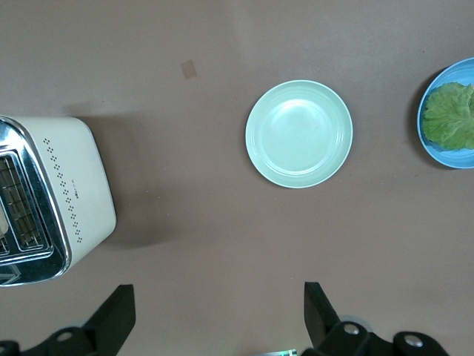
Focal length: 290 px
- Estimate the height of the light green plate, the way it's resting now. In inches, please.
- About 0.7 inches
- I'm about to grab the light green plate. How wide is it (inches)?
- About 7.7 inches
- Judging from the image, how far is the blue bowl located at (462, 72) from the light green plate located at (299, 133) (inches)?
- About 12.3 inches
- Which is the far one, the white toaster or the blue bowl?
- The blue bowl
